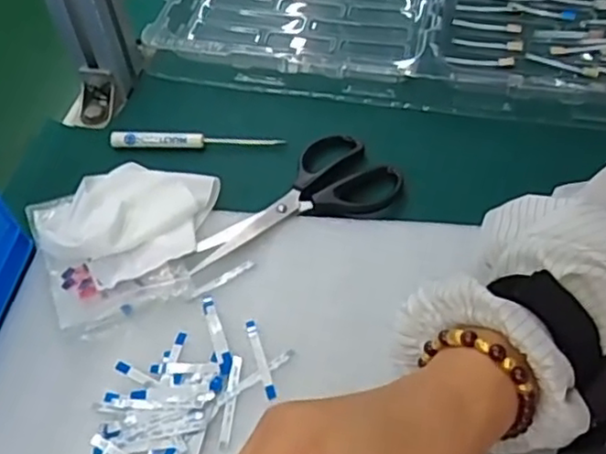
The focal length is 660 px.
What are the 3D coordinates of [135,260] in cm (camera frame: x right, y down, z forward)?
(-10.6, 2.1, 42.5)

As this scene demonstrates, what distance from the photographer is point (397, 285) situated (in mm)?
404

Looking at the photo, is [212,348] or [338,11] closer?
[212,348]

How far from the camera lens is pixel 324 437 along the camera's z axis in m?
0.26

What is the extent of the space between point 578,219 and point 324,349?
0.519 feet

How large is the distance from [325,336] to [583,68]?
32.7 centimetres

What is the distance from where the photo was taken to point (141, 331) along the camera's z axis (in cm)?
39.8

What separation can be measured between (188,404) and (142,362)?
4.0 centimetres

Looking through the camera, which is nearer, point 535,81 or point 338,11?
point 535,81

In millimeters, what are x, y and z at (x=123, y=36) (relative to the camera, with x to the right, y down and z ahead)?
(-144, -153, 531)

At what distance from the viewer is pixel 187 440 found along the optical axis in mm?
358

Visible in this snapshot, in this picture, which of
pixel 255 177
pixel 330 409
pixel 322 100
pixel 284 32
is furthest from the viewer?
pixel 284 32

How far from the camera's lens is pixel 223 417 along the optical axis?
36.6 cm

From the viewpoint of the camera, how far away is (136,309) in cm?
40.3

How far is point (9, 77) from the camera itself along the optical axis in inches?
27.14

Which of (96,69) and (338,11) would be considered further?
(338,11)

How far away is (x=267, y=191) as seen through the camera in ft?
1.53

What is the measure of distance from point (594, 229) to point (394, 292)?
12.3 cm

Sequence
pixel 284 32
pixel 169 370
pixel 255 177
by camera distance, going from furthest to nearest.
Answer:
pixel 284 32 > pixel 255 177 > pixel 169 370

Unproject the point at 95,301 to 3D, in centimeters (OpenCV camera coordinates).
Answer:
(-12.4, 4.4, 40.7)

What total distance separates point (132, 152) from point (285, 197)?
134 mm

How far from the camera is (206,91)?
55.5cm

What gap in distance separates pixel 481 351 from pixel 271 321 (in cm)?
14.0
